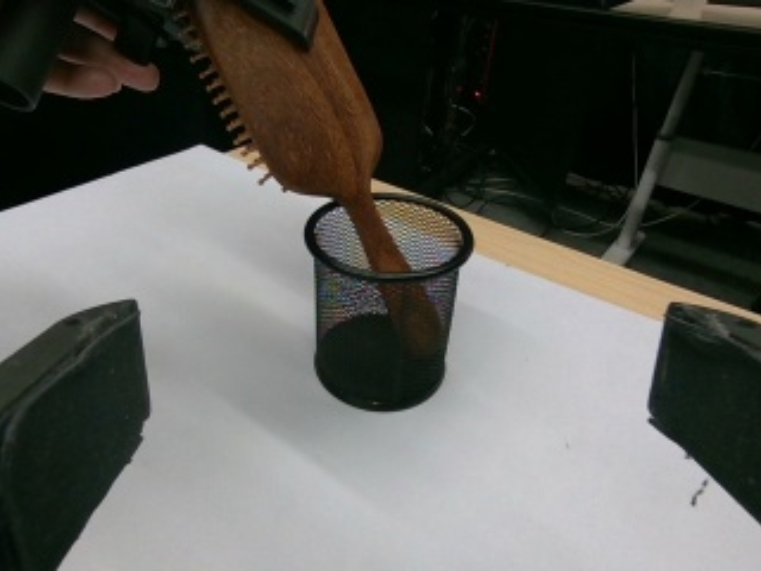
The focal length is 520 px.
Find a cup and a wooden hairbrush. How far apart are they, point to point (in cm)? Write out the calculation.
Cup: at (379, 377), depth ~ 29.1 cm
Wooden hairbrush: at (286, 89), depth ~ 25.4 cm
Difference in the image plane ~ 15.5 cm
Depth difference = 29.1 - 25.4 = 3.7 cm
Total distance = sqrt(difference in the image plane**2 + depth difference**2) = sqrt(15.5**2 + 3.7**2) = 15.9 cm
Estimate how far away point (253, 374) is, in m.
0.322
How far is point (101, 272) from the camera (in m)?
0.405
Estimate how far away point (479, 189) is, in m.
1.973
